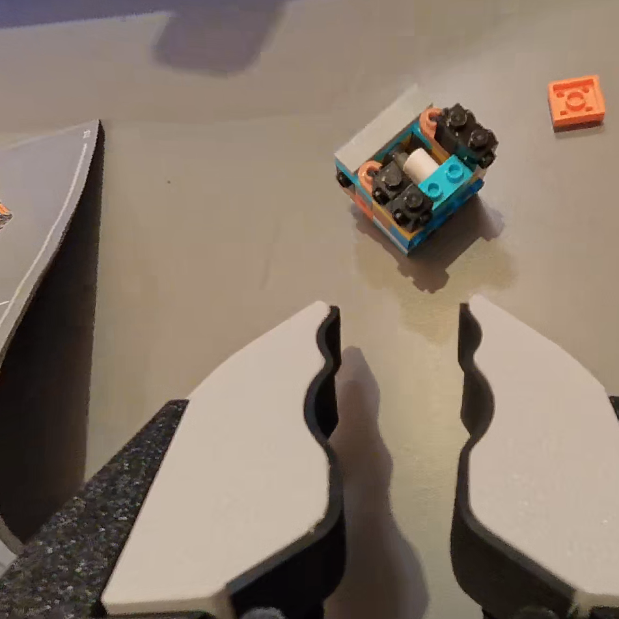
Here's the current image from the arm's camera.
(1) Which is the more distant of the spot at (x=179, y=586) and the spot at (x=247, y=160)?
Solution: the spot at (x=247, y=160)
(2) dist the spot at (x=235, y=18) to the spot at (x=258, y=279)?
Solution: 12 centimeters
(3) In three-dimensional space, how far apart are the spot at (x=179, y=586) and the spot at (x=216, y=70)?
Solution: 21 centimeters
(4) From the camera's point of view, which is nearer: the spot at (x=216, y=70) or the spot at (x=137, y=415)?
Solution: the spot at (x=137, y=415)
